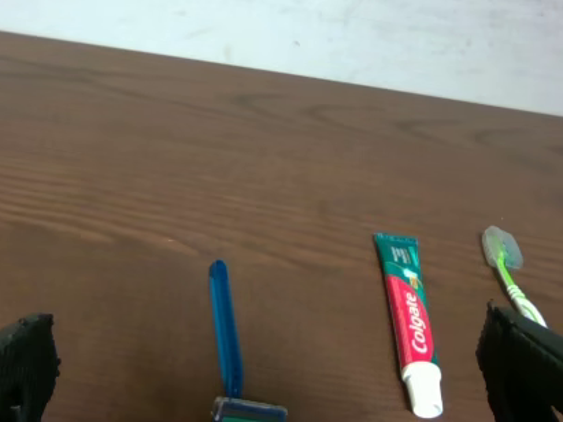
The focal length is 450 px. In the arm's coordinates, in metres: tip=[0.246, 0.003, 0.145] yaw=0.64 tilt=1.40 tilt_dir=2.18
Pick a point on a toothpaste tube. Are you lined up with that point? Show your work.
Toothpaste tube: pixel (397, 248)
Spot straight below the gripper: below the picture
Offset right in the picture ≈ 0.129 m
Offset up in the picture ≈ 0.185 m
Picture right, in the arm's axes = (cos(yaw), sin(yaw)) = (cos(0.64), sin(0.64)) = (0.802, 0.597)
Picture up, in the arm's axes = (-sin(yaw), cos(yaw)) = (-0.597, 0.802)
Move = offset right × picture right + offset up × picture up = 0.129 × (0.802, 0.597) + 0.185 × (-0.597, 0.802) = (-0.007, 0.225) m
New position = tip + move = (0.246, 0.003) + (-0.007, 0.225) = (0.239, 0.228) m
Distance to move = √((-0.007)² + 0.225²) = 0.225 m
Lined up (within 0.02 m)? 0.225 ≥ 0.02, so no
